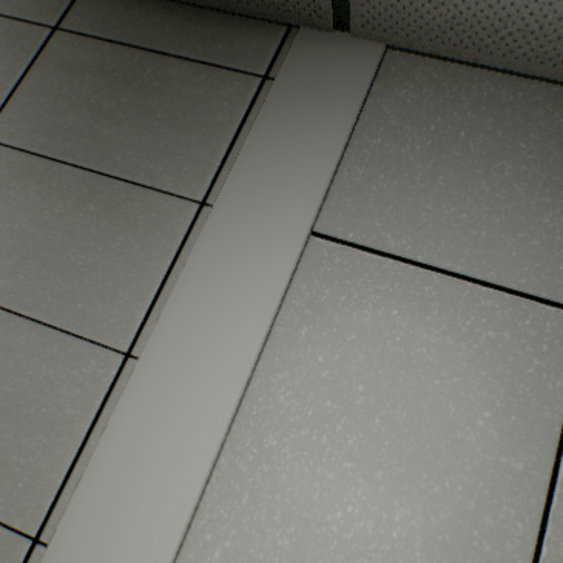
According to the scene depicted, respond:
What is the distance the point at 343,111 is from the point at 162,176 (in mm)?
584

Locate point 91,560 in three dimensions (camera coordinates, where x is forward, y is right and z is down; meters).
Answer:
(1.15, -0.44, 0.65)

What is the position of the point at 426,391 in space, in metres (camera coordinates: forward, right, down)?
(1.19, 0.37, 0.28)

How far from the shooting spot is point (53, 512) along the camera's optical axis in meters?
1.23

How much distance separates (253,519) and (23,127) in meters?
1.44

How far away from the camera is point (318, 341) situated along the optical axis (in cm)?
129

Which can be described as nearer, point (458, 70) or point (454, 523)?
point (454, 523)

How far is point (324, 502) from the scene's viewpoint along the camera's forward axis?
114 cm

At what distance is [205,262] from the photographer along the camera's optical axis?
55.2 inches

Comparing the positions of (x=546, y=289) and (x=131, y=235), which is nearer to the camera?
(x=546, y=289)

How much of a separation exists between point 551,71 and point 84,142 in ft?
4.75

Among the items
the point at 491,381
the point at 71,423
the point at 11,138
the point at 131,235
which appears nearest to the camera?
the point at 491,381

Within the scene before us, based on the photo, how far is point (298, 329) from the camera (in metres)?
1.31

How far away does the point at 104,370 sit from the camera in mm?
1355

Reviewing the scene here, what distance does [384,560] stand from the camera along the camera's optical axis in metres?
1.07

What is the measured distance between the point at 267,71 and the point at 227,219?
22.0 inches

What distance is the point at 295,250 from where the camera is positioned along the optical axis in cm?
137

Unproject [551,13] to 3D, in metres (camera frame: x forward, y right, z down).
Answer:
(1.28, 0.71, -0.70)

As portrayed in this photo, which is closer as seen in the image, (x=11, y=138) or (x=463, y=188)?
(x=463, y=188)

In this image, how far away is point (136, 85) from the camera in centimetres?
173

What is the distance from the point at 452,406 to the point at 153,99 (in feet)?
4.36

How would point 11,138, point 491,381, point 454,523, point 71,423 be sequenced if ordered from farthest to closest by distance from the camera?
point 11,138 → point 71,423 → point 491,381 → point 454,523

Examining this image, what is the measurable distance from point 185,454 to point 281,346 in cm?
36
